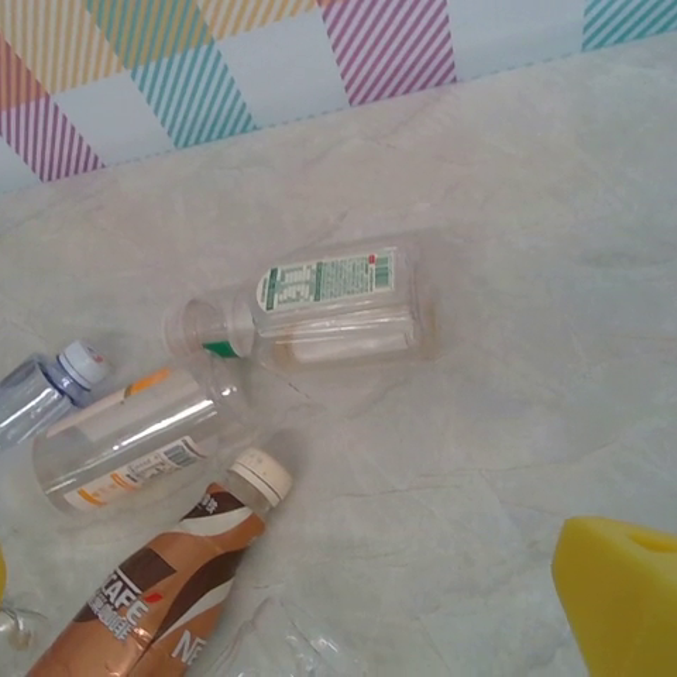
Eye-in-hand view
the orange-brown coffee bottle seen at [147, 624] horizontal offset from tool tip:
56 mm to the left.
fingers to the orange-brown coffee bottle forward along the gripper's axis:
97 mm.
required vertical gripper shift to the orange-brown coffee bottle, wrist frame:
150 mm down.
